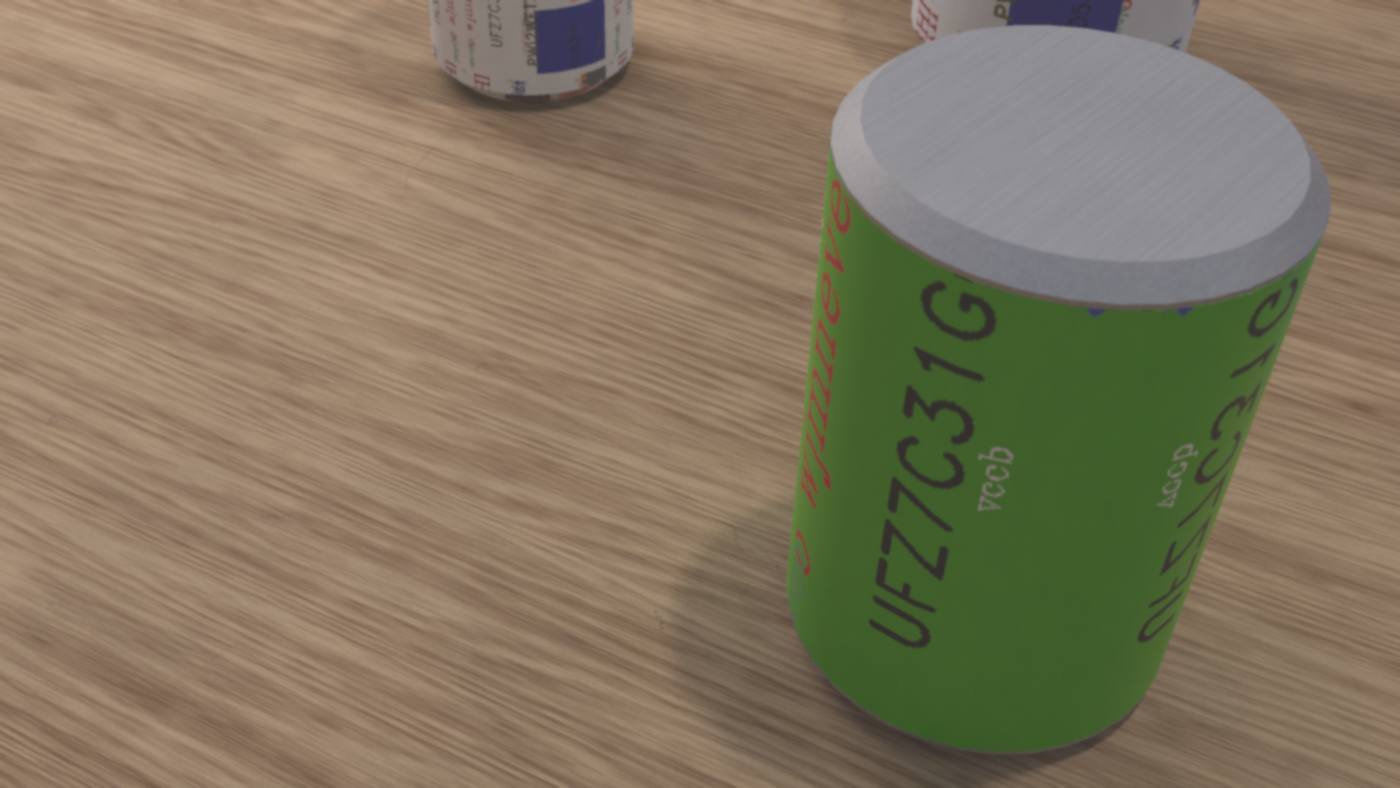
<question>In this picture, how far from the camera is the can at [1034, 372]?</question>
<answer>Maybe 202 mm.</answer>
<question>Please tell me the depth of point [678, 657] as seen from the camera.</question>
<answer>The camera is 280 mm from point [678, 657].</answer>
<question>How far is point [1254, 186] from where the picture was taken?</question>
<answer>I'd estimate 207 mm.</answer>
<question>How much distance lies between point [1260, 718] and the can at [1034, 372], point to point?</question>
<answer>Roughly 111 mm.</answer>
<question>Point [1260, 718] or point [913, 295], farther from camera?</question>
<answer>Point [1260, 718], I'd say.</answer>
